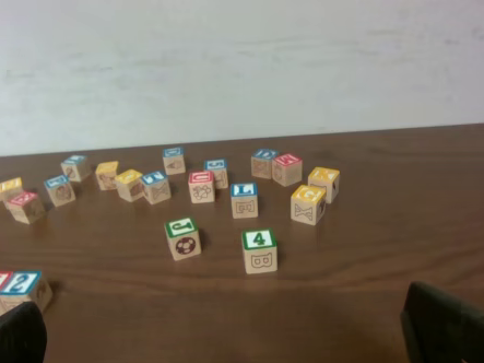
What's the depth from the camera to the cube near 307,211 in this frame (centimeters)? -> 38.6 cm
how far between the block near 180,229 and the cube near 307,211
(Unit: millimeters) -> 139 mm
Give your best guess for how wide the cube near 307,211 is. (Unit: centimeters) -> 3.6 cm
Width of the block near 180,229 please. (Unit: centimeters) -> 3.0 cm
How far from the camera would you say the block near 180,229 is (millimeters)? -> 364 mm
